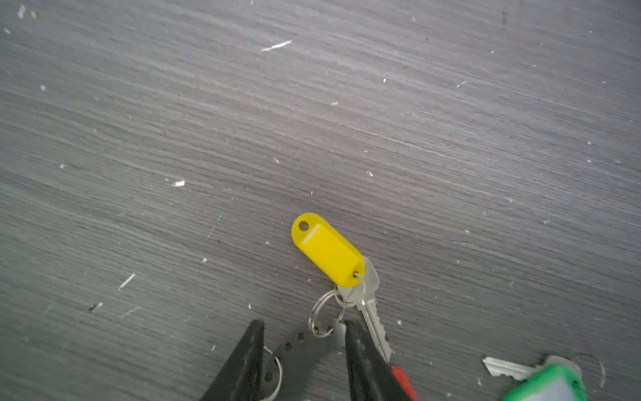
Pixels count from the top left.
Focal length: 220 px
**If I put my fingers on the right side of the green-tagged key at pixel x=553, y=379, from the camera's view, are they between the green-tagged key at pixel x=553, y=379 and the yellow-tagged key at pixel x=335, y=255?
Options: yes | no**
no

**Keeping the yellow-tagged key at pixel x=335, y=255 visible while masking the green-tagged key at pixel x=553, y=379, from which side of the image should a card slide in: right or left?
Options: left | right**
right

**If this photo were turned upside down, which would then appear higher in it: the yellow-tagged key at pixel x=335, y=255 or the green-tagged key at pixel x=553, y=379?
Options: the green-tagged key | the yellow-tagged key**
the green-tagged key

